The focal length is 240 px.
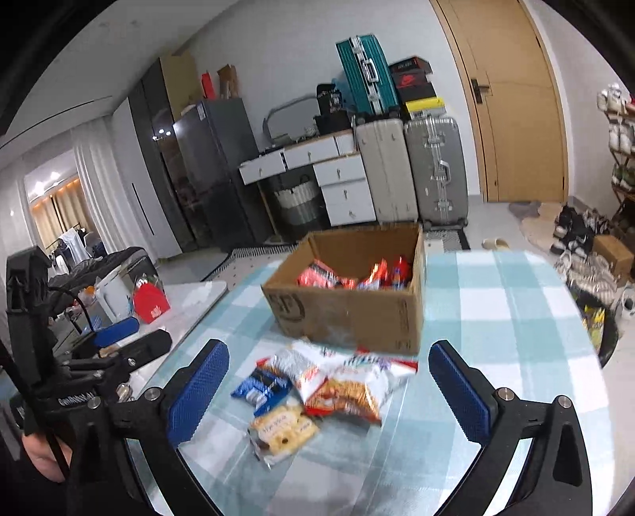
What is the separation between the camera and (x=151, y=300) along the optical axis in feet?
2.586

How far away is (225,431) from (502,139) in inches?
99.70

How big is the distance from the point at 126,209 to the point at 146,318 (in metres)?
3.221

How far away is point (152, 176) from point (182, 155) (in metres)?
0.856

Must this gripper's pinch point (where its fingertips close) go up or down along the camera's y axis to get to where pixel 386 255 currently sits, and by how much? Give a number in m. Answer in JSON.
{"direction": "up", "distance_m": 0.072}

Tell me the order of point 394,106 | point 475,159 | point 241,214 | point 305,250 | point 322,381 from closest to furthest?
point 322,381
point 305,250
point 394,106
point 475,159
point 241,214

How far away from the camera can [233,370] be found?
0.368 m

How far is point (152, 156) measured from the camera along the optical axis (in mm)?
2245

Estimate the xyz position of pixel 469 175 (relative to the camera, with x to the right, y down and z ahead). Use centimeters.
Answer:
(129.2, -91.6, 183.7)

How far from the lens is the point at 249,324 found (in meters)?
0.474

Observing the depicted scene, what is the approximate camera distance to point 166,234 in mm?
2914

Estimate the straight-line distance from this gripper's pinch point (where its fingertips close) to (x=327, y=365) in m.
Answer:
0.175

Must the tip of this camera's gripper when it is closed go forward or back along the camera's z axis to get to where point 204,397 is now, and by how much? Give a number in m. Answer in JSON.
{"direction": "back", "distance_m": 0.053}

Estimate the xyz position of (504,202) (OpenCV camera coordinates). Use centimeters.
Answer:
(168.2, -69.3, 181.8)

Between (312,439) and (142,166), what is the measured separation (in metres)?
3.696

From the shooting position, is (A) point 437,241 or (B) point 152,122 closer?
(A) point 437,241

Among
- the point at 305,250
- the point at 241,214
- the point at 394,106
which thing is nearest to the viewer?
the point at 305,250

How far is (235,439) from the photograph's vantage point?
252mm

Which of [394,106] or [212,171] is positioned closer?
[394,106]

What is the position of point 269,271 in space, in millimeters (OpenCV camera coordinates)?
(-161, -9, 649)

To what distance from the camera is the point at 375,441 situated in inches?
8.61

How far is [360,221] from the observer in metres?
1.925

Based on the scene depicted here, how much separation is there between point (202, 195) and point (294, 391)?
2588mm

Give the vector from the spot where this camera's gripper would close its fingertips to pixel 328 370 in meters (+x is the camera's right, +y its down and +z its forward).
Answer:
(-0.001, 0.080, 0.155)

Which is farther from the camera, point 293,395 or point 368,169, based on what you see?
point 368,169

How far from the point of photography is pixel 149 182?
247.3 centimetres

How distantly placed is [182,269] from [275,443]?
291.5 cm
